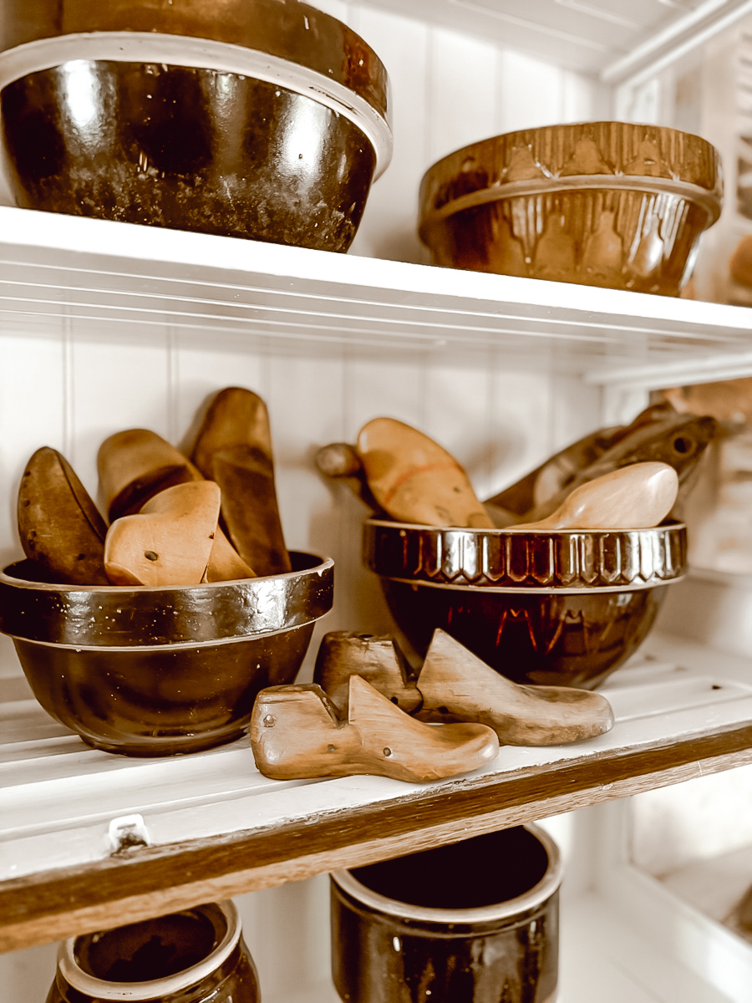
Check which is bigger: the ribbed ceramic bowl rim at (516, 533) or the wooden shoe last at (359, 737).

The ribbed ceramic bowl rim

I'm curious how wide the wooden shoe last at (359, 737) is. (in mm)

60 millimetres

Guess how far the pale wooden shoe form at (463, 690) is from the lens. (in mm)

656 millimetres

Let me know the length of the pale wooden shoe form at (463, 690). (in mm)

210 millimetres

What depth would a depth sensor at the camera report for the brown glazed ceramic bowl at (528, 593), in mm?

700 millimetres

